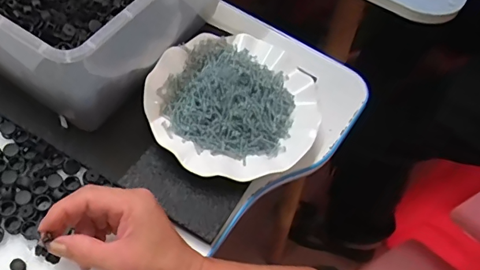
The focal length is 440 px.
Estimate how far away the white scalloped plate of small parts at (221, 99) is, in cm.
46.8
